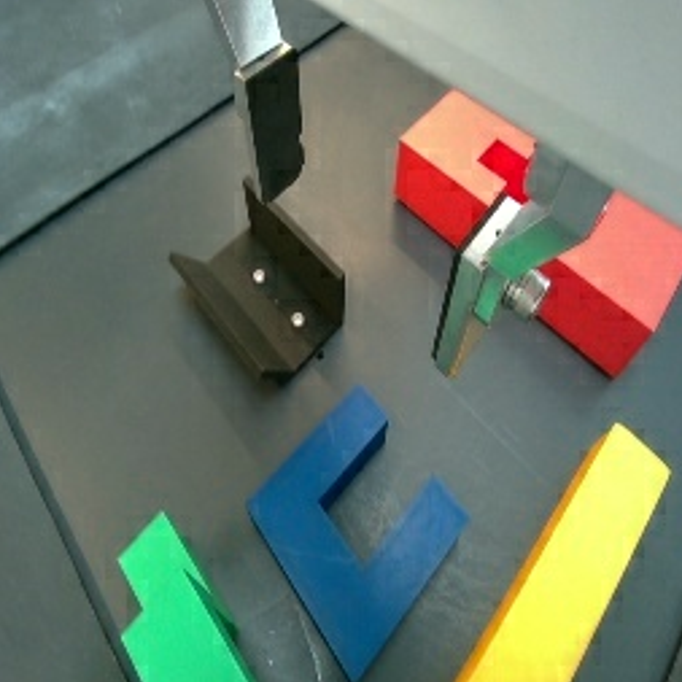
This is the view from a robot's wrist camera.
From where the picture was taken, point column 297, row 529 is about 0.255 meters away.
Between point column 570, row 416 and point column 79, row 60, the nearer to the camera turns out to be point column 570, row 416.
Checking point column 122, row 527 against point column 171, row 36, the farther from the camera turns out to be point column 171, row 36.
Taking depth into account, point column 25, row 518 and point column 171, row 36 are 0.386 meters apart.
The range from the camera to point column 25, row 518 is 0.267 meters.
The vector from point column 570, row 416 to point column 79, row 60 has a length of 0.513 meters.
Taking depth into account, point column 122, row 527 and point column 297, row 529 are 0.127 meters apart.
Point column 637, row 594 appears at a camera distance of 0.270 meters.
